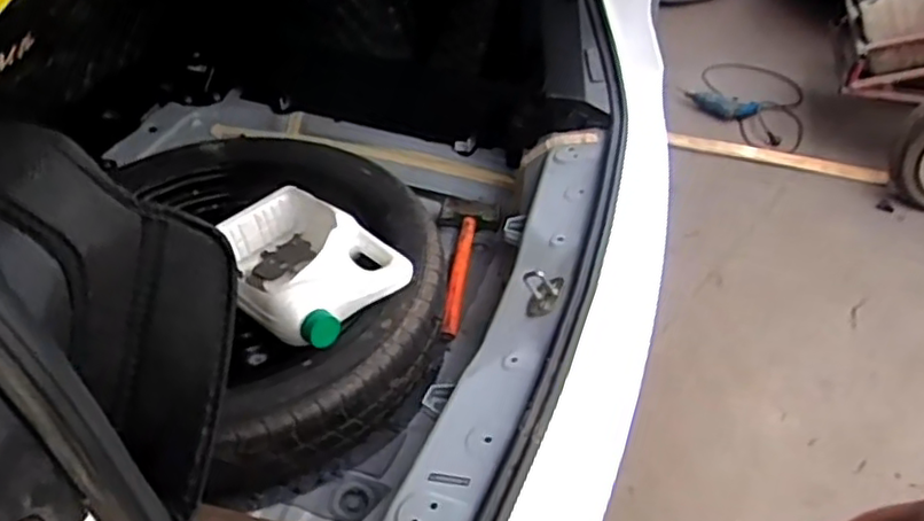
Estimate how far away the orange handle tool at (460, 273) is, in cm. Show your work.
Opposite edges: (489, 205), (441, 336)
Physical span parallel to the image plane ≈ 24.7 cm
Span in pixels = sqrt((489 - 441)^2 + (336 - 205)^2) = 140 px
Focal length ≈ 730 px
Distance = focal length * physical span / span in pixels = 730 * 24.7 / 140 = 128.8 cm
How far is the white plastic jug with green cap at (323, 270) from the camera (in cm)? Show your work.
Opposite edges: (217, 224), (412, 276)
Physical span parallel to the image plane ≈ 30.3 cm
Span in pixels = sqrt((412 - 217)^2 + (276 - 224)^2) = 202 px
Distance = focal length * physical span / span in pixels = 730 * 30.3 / 202 = 109.5 cm
